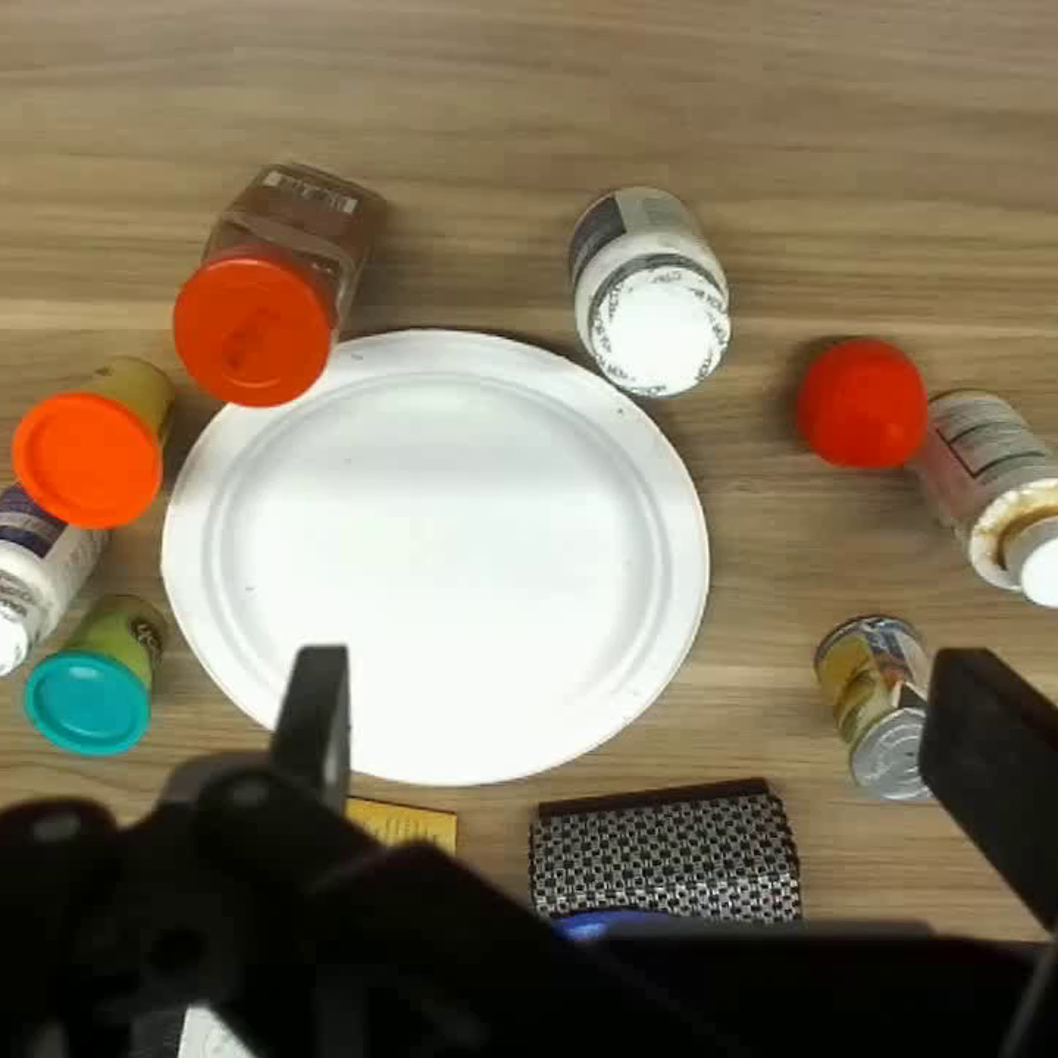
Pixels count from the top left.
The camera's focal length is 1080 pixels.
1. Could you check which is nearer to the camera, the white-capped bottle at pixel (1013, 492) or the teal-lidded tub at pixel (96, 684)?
white-capped bottle
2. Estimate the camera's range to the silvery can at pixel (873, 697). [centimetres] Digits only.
41.6
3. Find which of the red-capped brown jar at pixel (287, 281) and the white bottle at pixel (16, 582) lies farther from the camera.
white bottle
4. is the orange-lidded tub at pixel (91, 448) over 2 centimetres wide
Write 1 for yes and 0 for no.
1
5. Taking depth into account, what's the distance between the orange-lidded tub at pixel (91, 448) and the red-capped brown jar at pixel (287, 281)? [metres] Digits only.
0.127
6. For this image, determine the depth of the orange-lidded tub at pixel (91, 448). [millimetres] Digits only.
378
